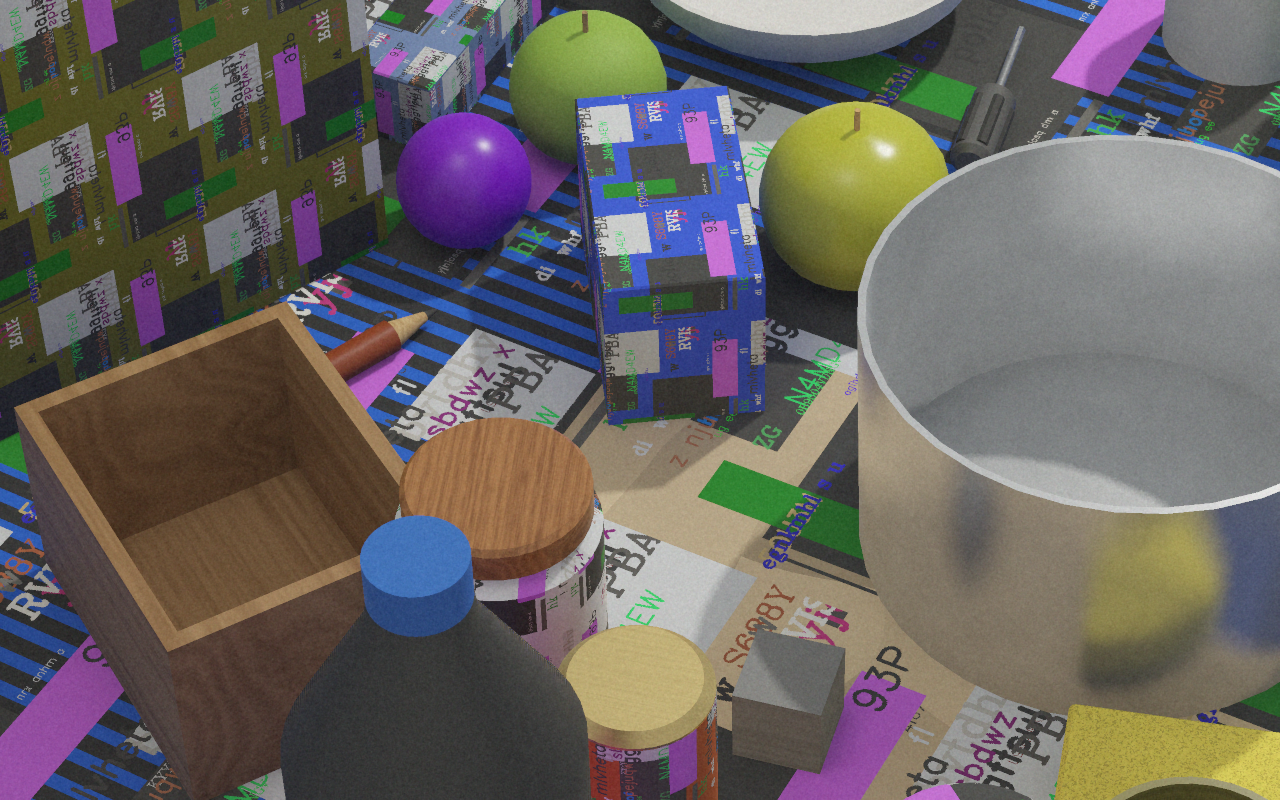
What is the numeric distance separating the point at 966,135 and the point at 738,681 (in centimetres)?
33.2

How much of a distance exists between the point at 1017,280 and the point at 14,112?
15.58 inches

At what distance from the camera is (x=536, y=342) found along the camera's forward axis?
4.826ft

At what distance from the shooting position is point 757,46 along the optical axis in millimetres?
1548

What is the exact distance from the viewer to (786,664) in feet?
4.264

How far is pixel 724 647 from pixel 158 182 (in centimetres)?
29.0

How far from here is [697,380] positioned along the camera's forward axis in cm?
142.1

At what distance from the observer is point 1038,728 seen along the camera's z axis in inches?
51.92

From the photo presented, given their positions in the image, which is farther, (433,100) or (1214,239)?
(433,100)

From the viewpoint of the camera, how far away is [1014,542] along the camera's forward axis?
126.6cm

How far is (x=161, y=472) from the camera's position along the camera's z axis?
138.0cm

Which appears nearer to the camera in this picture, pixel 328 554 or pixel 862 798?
pixel 862 798

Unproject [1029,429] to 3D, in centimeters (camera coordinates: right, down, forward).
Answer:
(15.5, 1.2, 142.2)

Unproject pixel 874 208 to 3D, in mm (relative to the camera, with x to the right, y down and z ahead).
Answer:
(94, -77, 1437)

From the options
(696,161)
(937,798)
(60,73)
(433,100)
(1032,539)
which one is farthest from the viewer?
(433,100)

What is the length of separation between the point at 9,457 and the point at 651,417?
10.12 inches

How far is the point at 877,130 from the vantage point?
57.05 inches
